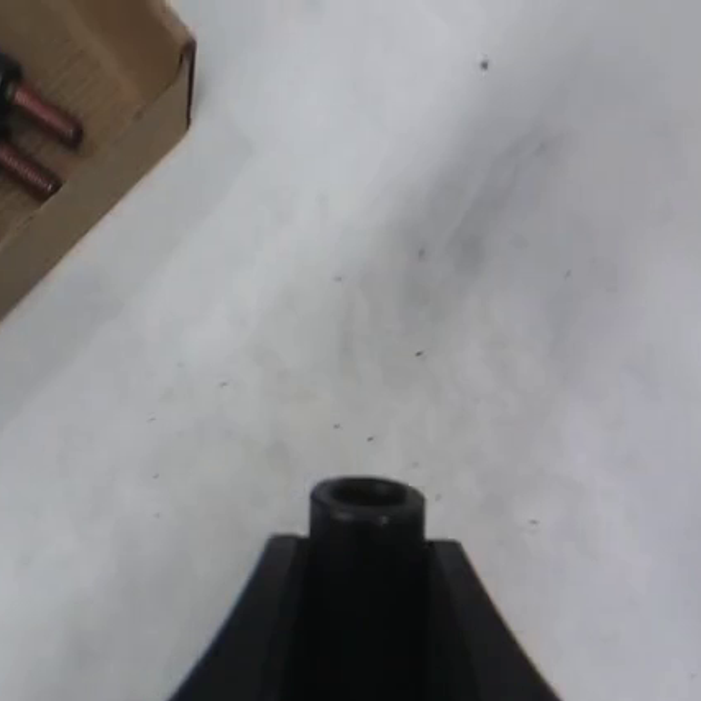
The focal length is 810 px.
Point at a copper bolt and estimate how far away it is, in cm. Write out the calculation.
Pixel: (54, 122)
Edge pixels: (12, 90), (82, 139)
Size in the image = √((82 − 12)² + (139 − 90)²) = 85 px
Real size ≈ 3.1 cm
Distance from the camera = focal length × real size / size in the image = 810 × 3.1 / 85 = 29.5 cm
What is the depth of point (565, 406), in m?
0.312
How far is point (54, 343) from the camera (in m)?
0.287
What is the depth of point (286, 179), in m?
0.326
